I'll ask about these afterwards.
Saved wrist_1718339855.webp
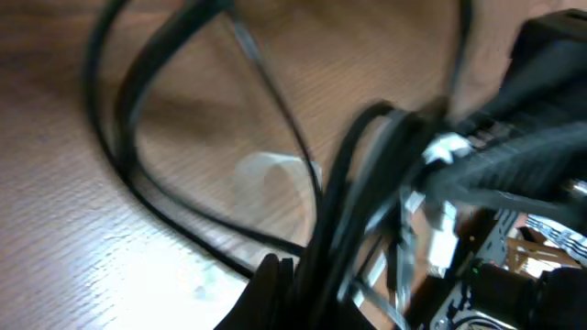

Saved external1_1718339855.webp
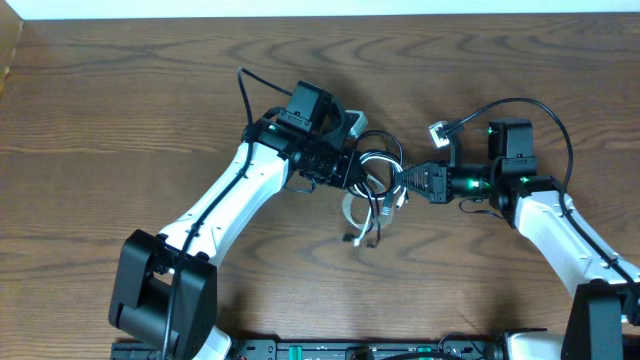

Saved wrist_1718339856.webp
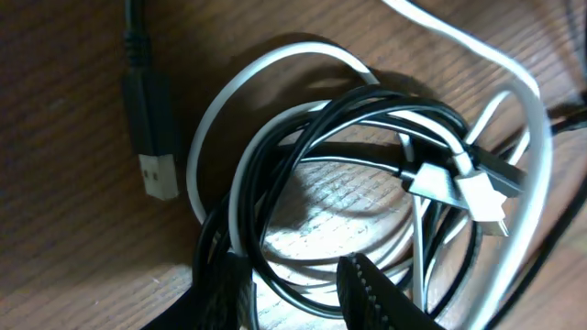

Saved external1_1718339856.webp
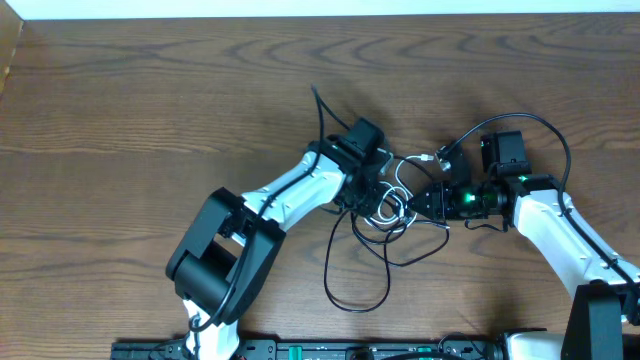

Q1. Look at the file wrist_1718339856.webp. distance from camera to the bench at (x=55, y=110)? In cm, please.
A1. about 7.8 centimetres

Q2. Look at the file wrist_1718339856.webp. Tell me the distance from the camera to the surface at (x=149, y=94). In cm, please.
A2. about 7.3 centimetres

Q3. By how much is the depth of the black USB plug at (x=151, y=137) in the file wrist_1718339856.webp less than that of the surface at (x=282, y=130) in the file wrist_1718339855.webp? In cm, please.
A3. 16.7 centimetres

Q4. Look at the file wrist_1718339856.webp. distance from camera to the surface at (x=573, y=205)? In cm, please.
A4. about 15.8 centimetres

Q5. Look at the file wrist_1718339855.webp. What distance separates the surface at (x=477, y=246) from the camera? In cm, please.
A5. about 40.7 centimetres

